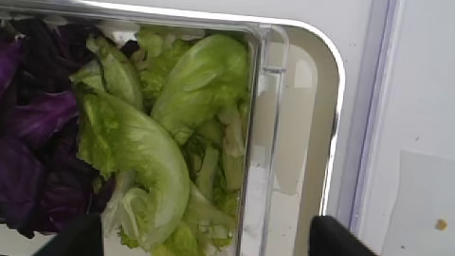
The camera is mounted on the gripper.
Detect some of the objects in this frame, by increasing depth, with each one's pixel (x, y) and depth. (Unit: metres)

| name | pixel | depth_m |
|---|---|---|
| green lettuce leaf | [210, 77] | 0.220 |
| green lettuce leaf | [115, 136] | 0.222 |
| green lettuce leaf | [244, 106] | 0.231 |
| green lettuce leaf | [233, 145] | 0.232 |
| green lettuce leaf | [120, 78] | 0.239 |
| green lettuce leaf | [205, 177] | 0.242 |
| green lettuce leaf | [90, 75] | 0.248 |
| green lettuce leaf | [160, 51] | 0.250 |
| green lettuce leaf | [227, 202] | 0.252 |
| green lettuce leaf | [125, 240] | 0.261 |
| green lettuce leaf | [112, 217] | 0.268 |

